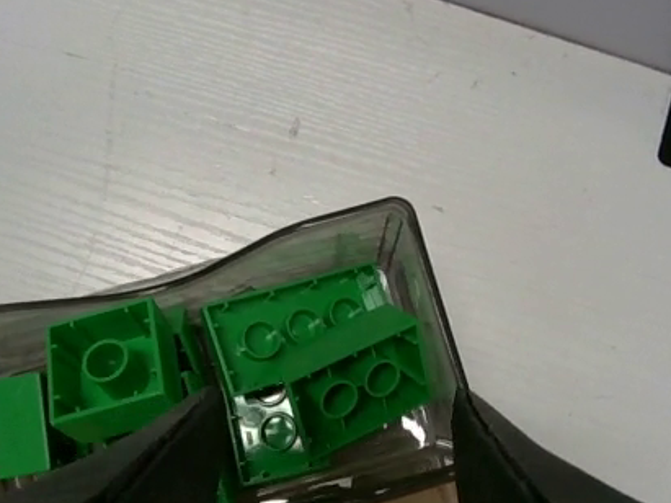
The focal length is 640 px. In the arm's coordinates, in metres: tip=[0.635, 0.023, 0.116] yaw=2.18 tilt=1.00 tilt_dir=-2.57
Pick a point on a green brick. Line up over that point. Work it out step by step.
Green brick: at (115, 378)
Going straight down, the gripper lands at: (334, 406)
Offset right in the picture ≈ -0.061 m
Offset up in the picture ≈ 0.009 m
Picture right, in the arm's axes = (cos(yaw), sin(yaw)) = (cos(2.18), sin(2.18)) = (-0.572, 0.820)
Picture up, in the arm's axes = (-sin(yaw), cos(yaw)) = (-0.820, -0.572)
Move = offset right · picture right + offset up · picture up = -0.061 · (-0.572, 0.820) + 0.009 · (-0.820, -0.572) = (0.028, -0.055) m
Goal = tip + move = (0.635, 0.023) + (0.028, -0.055) = (0.663, -0.032) m
Length of the move = √(0.028² + (-0.055)²) = 0.062 m
Lined up before the move (within 0.02 m)? 0.062 ≥ 0.02, so no
